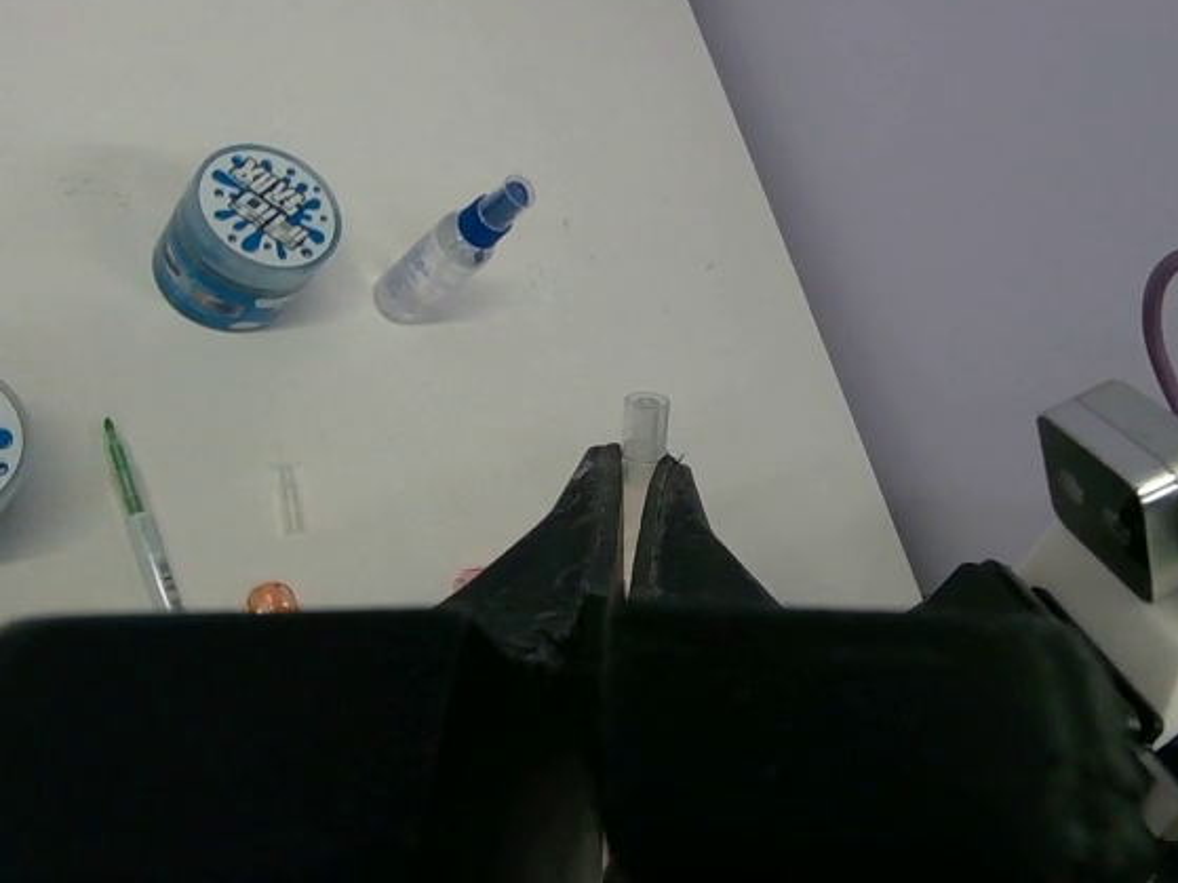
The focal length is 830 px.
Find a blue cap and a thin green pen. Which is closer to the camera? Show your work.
Blue cap: pixel (489, 218), depth ≈ 40.0 cm
Thin green pen: pixel (142, 534), depth ≈ 34.6 cm
Depths: 34.6 < 40.0
Closer: thin green pen
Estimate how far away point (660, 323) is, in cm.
62.7
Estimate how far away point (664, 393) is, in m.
0.601
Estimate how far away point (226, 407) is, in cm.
38.9
